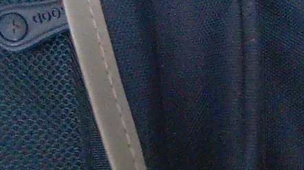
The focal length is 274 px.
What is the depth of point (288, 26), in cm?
10.0
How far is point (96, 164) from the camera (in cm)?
9.3
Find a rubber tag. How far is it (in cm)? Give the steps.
Position in the image: (28, 25)
Edges: (22, 4), (33, 44)
Size in the image = √((33 - 22)² + (44 - 4)²) = 41 px
Physical size ≈ 1.5 cm
Depth = focal length · physical size / size in the image = 274 · 1.5 / 41 = 10.0 cm
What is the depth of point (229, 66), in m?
0.09
